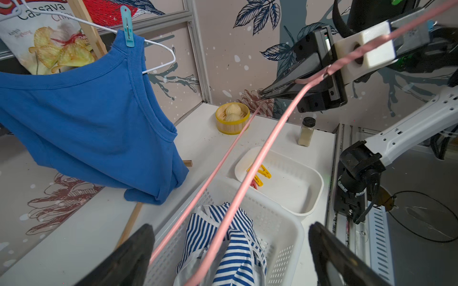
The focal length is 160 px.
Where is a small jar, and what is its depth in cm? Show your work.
Position in the image: (309, 121)
Edge pixels: (303, 145), (310, 117)
Apparent span = √((310 - 303)² + (145 - 117)²) = 29 px
Actual span ≈ 10.9 cm
Depth = focal length × actual span / apparent span = 160 × 10.9 / 29 = 60.1 cm
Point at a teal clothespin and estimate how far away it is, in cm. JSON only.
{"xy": [126, 15], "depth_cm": 26.9}
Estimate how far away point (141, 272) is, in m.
0.083
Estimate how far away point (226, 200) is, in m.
0.468
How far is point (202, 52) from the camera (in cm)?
85.7
